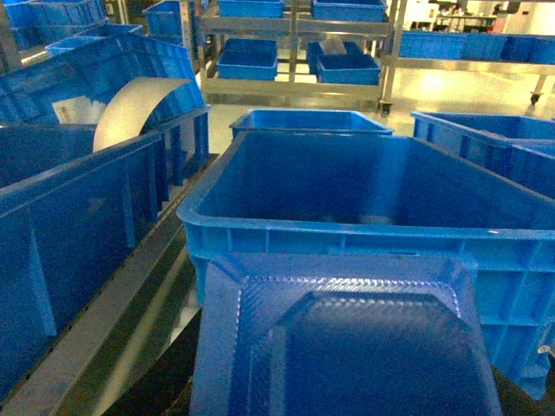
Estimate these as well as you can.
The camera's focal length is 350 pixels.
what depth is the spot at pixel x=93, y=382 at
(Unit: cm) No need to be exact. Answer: 31 centimetres, roughly.
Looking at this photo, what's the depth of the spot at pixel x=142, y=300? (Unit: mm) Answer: I'd say 418 millimetres.
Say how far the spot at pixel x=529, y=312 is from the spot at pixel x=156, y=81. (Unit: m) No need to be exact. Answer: The distance is about 0.61 metres.
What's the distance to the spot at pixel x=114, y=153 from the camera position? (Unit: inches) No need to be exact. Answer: It's 17 inches away.
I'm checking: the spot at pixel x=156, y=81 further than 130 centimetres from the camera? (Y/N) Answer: N.
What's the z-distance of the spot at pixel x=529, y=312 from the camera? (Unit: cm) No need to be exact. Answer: Around 27 centimetres.
